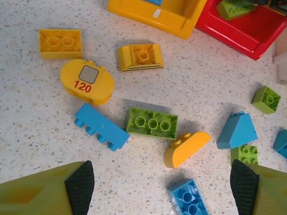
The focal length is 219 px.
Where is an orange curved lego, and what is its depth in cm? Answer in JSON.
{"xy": [186, 148], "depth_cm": 26.8}
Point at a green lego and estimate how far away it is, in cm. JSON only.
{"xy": [151, 122], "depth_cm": 27.9}
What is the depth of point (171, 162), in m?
0.266
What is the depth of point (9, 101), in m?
0.250
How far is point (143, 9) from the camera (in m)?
0.291
